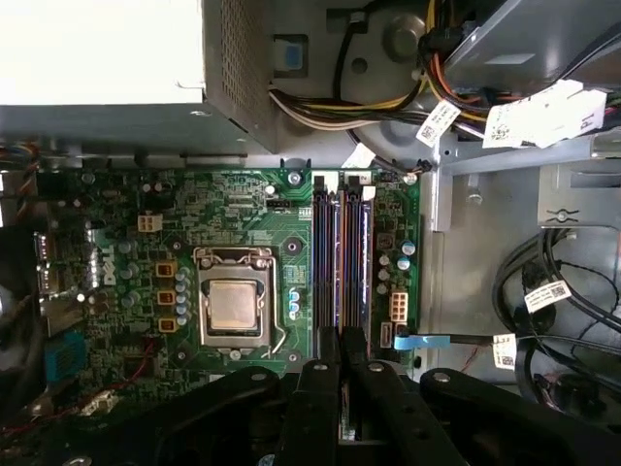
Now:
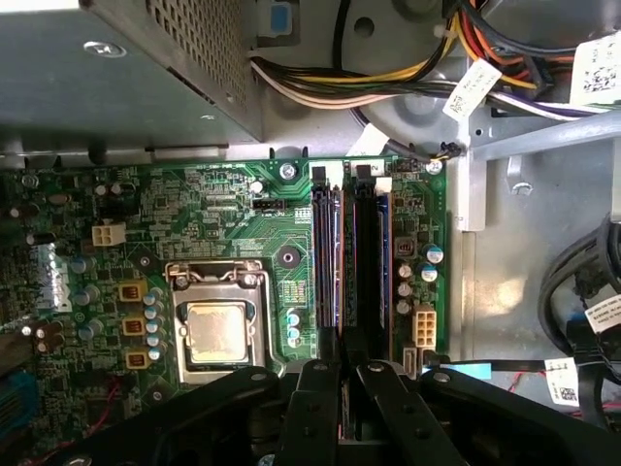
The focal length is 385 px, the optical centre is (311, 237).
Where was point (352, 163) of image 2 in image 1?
[346, 173]
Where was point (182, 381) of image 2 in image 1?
[203, 343]
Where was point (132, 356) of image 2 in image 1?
[163, 322]
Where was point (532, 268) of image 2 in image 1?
[488, 262]
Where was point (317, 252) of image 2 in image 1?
[316, 244]
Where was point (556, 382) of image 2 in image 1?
[500, 352]
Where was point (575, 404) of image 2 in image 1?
[512, 368]
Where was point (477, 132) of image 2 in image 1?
[446, 152]
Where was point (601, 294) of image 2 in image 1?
[537, 284]
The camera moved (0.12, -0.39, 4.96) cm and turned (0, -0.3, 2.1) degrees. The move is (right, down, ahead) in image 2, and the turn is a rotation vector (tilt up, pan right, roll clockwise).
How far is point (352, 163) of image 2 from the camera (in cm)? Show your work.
In image 1: (346, 173)
Lens distortion: small
Corrected for the turn = (346, 173) rotated by (0, 0.3, -2.1) degrees = (346, 172)
Disparity in y = 172 − 163 = 9 px, too small to triangulate
Depth by eye ≈ 18.8 cm
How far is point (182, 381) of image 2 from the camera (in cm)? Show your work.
In image 1: (203, 343)
Lens distortion: small
Corrected for the turn = (203, 343) rotated by (0, 0.3, -2.1) degrees = (209, 347)
Disparity in y = 347 − 381 = -34 px
Pixels from centre = 347 − 237 = 110 px
Depth = (focal length × move down − pixels from centre × move ahead) / disparity = (385 × (-0.39) − 110 × 4.96) / (-34) = (-150.15 − 545.6) / (-34) = -695.75 / (-34) = 20.5 cm
